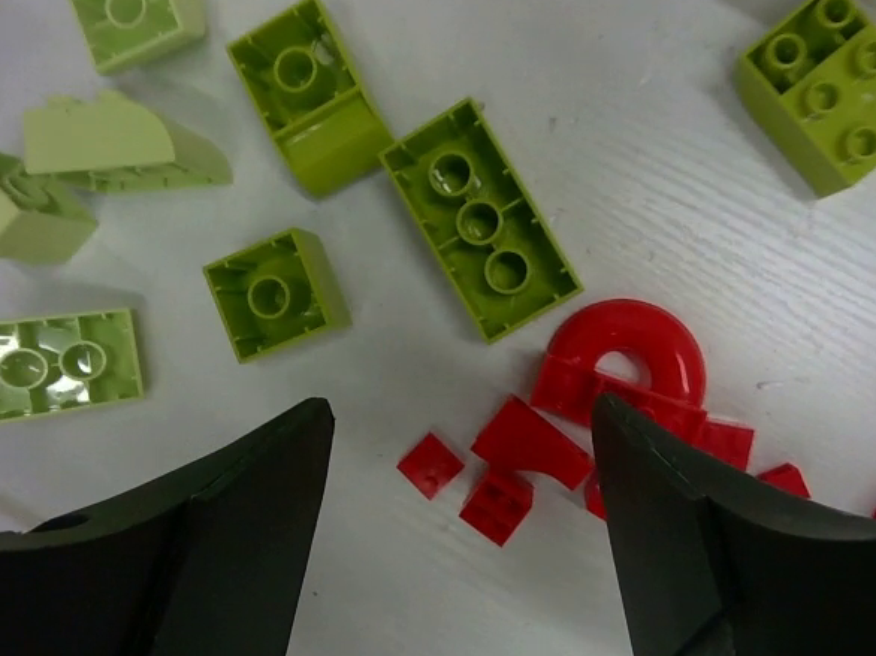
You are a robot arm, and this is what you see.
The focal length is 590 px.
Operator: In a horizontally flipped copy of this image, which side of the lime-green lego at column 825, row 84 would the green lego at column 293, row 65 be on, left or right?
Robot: Right.
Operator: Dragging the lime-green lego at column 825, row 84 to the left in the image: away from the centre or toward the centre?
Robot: Toward the centre.
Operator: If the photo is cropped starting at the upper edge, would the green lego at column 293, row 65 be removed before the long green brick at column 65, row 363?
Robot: Yes.
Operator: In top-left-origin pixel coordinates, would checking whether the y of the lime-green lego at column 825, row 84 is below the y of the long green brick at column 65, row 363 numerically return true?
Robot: Yes.
